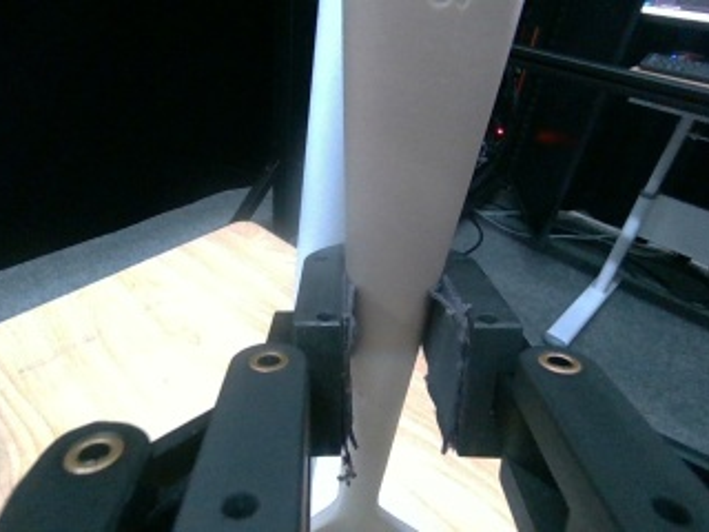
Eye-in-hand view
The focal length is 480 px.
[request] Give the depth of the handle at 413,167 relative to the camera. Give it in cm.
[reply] It's roughly 7.1 cm from the lens.
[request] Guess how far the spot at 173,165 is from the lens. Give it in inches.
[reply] It's about 60.3 in away.
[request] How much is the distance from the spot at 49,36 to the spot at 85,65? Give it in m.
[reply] Approximately 0.099 m.
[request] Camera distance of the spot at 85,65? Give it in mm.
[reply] Roughly 1200 mm from the viewpoint.
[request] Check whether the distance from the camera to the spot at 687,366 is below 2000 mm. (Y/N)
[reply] Y
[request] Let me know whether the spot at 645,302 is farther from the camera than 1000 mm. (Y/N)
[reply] Y
